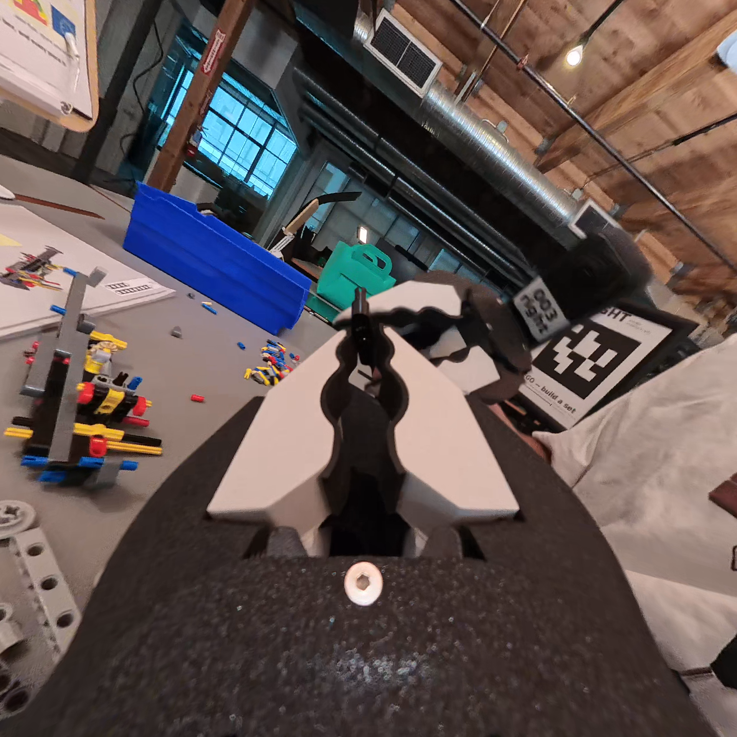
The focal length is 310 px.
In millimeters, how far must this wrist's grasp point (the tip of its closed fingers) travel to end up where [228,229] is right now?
661

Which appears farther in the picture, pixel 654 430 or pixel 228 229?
pixel 228 229

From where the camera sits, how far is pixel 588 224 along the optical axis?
3398 millimetres

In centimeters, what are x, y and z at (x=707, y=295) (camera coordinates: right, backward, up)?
(426.2, -389.1, 92.0)

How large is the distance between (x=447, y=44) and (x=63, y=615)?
16.466ft

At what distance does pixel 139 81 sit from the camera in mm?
4365

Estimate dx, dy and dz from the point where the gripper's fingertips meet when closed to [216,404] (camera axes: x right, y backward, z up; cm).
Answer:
(-14.2, -13.6, -4.8)

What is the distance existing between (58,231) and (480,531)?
0.57 meters

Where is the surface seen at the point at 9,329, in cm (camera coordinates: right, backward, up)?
(-25.0, -21.5, 2.7)

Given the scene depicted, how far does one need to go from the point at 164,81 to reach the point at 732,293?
8049mm

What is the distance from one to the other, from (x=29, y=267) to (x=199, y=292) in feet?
0.76

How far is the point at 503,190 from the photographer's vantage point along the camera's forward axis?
3.62 metres

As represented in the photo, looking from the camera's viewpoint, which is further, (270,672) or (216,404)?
(216,404)

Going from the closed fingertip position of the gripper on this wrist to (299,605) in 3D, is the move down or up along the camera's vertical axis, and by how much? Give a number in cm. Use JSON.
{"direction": "down", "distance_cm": 5.1}

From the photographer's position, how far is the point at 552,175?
12.843ft

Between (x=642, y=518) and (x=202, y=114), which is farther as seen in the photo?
(x=202, y=114)

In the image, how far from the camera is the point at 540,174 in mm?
3313

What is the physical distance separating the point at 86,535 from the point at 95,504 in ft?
0.06

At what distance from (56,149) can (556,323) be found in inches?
232.79

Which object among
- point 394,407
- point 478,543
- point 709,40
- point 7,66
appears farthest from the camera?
point 709,40

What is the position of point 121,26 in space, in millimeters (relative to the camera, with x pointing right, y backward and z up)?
(-3004, -3766, 4164)

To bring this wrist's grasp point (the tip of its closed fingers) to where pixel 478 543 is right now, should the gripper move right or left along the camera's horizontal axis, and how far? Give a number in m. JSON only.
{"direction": "right", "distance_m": 0.021}

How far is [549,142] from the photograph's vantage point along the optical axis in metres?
3.71

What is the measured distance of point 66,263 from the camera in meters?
0.34

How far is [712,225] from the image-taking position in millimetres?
3196

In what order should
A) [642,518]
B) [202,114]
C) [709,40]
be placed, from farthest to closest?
[202,114]
[709,40]
[642,518]

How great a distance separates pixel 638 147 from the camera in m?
3.09
